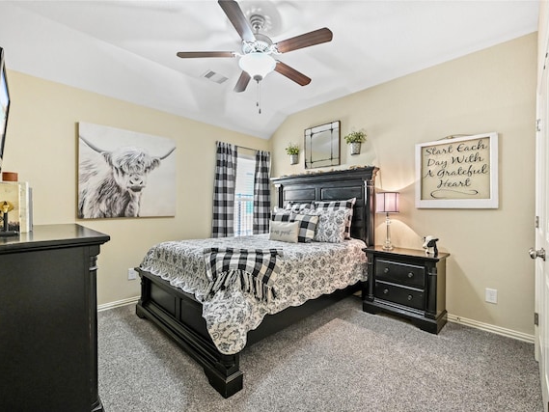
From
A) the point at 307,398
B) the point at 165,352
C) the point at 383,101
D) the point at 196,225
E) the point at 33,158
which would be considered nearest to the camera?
the point at 307,398

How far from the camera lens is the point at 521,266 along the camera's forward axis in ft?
7.74

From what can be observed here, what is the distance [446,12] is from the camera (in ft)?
7.44

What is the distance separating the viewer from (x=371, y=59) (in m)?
2.99

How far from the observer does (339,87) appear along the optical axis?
3653mm

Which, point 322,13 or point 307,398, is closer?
point 307,398

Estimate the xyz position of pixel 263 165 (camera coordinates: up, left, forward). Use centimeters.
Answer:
(75, 19, 483)

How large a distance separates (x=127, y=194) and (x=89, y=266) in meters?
2.52

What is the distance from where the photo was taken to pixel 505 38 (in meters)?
2.45

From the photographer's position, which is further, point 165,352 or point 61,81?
point 61,81

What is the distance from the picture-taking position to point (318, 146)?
4.14 metres

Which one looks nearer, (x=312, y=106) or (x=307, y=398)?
(x=307, y=398)

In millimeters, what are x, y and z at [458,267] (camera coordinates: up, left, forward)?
(-661, -1978, 2719)

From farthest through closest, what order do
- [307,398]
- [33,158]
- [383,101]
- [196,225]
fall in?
[196,225] → [383,101] → [33,158] → [307,398]

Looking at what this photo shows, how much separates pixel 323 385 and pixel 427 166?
8.21ft

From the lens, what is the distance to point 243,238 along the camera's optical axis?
11.0 feet

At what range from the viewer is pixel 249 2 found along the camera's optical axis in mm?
2174

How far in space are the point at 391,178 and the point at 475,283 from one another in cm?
144

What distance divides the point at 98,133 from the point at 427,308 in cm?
409

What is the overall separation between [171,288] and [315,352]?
1.34 m

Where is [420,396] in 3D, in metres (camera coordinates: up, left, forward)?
(-1.22, -0.94, 1.64)

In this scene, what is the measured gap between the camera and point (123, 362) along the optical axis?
205 centimetres

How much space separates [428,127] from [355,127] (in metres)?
0.98
